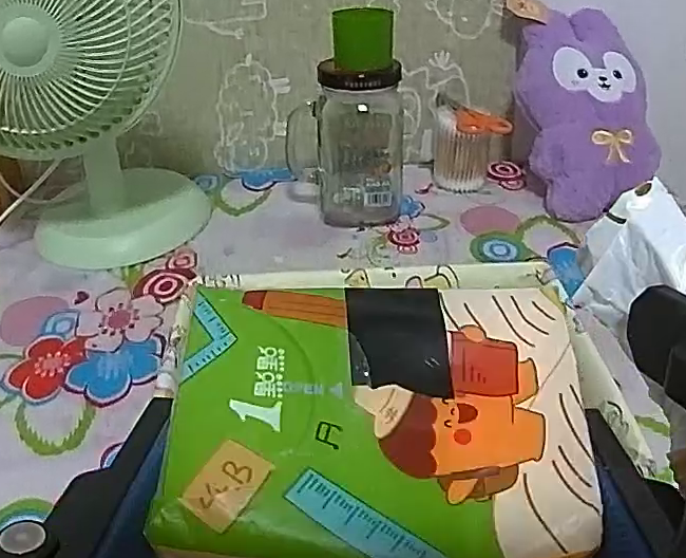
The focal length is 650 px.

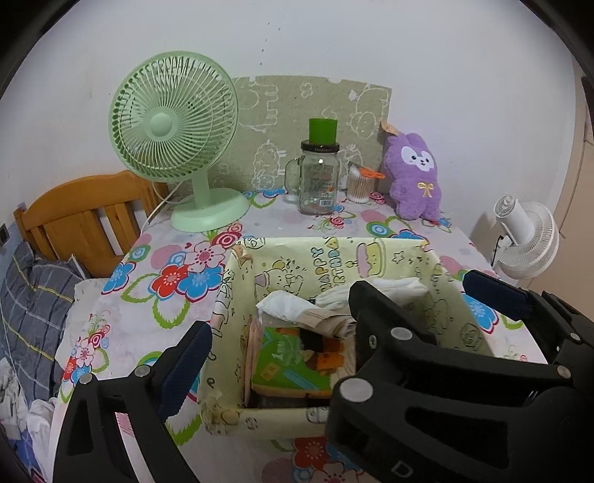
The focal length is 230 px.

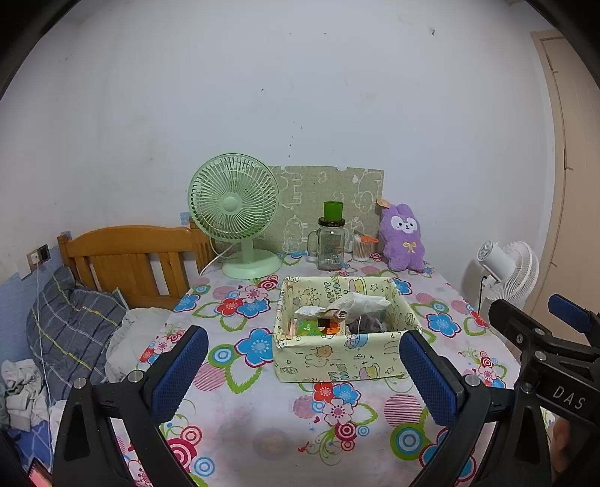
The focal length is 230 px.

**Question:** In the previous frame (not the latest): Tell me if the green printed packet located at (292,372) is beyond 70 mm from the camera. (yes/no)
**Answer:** Yes

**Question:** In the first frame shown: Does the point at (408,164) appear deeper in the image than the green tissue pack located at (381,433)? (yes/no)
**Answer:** Yes

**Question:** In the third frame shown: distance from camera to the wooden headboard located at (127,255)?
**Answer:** Around 733 mm

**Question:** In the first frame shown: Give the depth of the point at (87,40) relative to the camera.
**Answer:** Around 393 mm

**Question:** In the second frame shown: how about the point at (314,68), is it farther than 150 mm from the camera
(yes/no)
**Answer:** Yes

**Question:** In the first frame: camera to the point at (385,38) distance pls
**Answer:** Around 508 mm

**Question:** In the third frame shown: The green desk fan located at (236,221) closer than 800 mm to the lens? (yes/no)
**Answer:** Yes

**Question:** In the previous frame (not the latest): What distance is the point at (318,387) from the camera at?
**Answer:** Around 134 mm

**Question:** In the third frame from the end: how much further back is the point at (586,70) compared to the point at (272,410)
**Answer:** Around 464 mm

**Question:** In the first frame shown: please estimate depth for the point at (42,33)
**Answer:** Around 379 mm

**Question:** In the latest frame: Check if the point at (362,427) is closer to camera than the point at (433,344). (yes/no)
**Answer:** Yes

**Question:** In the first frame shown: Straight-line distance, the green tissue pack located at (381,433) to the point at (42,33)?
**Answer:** Around 393 mm

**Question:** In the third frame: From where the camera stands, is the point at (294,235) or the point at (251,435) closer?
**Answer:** The point at (251,435)

